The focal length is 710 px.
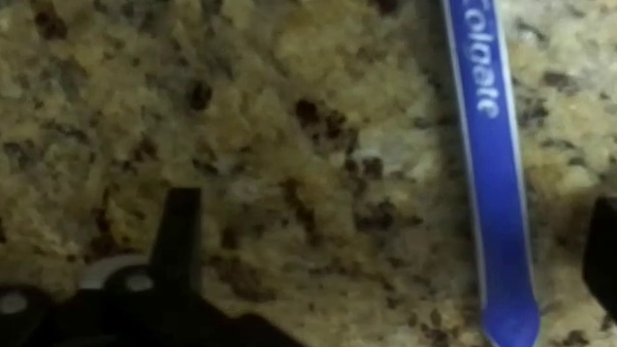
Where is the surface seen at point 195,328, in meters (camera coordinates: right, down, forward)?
(-0.016, 0.022, 0.100)

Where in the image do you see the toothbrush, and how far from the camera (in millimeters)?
(484, 76), 137 millimeters

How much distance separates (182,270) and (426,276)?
0.066m

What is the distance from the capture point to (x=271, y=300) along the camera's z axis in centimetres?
17.3

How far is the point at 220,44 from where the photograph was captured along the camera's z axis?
0.149m

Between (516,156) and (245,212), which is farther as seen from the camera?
(245,212)

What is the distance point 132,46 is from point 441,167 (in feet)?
0.236

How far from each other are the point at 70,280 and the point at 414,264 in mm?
84

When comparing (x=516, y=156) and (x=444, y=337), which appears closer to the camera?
(x=516, y=156)

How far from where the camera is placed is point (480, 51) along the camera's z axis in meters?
0.136

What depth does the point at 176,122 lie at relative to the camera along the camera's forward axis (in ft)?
0.514

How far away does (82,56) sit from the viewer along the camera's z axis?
0.152m

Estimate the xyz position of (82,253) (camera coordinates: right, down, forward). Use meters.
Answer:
(-0.055, 0.019, 0.171)

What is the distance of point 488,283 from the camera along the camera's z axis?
155 millimetres

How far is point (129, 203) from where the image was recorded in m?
0.165

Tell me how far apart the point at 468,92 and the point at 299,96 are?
0.117ft

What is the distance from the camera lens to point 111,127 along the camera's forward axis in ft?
0.518
